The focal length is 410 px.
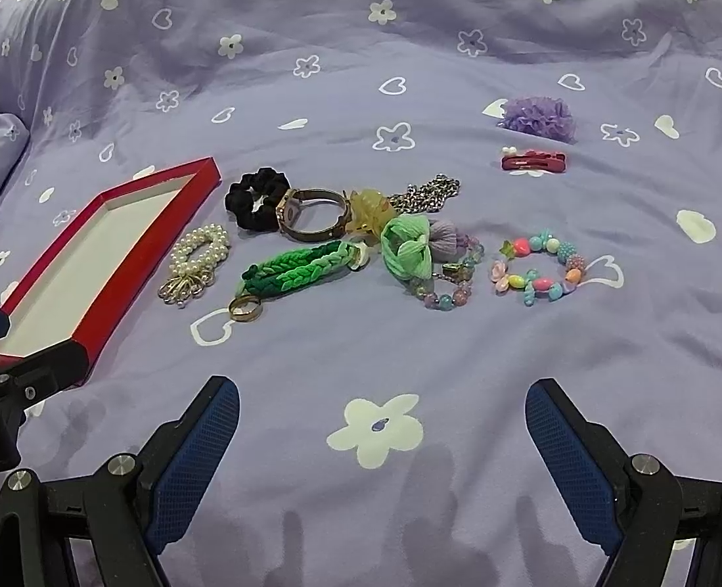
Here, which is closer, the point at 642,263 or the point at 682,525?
the point at 682,525

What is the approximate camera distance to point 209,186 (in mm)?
409

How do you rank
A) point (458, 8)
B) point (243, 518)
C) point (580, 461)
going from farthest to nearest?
point (458, 8), point (243, 518), point (580, 461)

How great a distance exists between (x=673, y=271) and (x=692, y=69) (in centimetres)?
43.1

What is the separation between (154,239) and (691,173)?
513mm

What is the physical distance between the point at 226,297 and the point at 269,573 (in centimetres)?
19.3

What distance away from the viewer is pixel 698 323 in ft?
0.57

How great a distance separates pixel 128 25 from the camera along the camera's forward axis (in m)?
0.51

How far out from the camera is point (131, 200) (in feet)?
1.53

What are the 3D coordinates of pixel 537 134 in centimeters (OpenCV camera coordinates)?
(16.9, -15.2, 34.3)

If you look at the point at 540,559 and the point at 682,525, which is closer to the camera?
the point at 682,525

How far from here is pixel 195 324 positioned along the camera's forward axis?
0.26 meters

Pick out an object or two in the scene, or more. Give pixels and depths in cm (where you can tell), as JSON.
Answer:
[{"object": "red hair clip", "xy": [534, 162], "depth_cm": 32.3}, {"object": "purple flower", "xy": [541, 117], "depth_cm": 33.7}, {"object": "light green hair tie", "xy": [407, 247]}, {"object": "colourful bead bracelet", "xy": [537, 270]}]

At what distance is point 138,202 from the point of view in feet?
1.51

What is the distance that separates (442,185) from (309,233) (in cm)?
11.7

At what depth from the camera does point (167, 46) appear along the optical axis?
531mm

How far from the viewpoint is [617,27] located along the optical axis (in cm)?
38.8

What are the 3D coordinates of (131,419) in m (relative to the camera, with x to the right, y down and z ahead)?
(-0.133, 0.074, 0.199)
